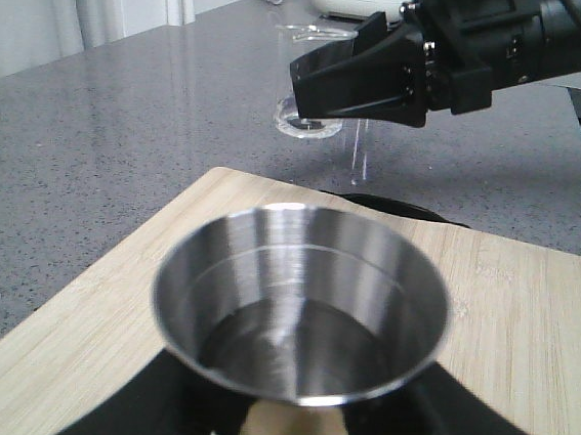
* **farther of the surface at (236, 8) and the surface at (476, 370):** surface at (236, 8)
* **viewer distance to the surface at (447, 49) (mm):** 266
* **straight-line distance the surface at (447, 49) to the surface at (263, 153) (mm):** 222
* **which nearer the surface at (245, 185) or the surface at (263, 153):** surface at (245, 185)
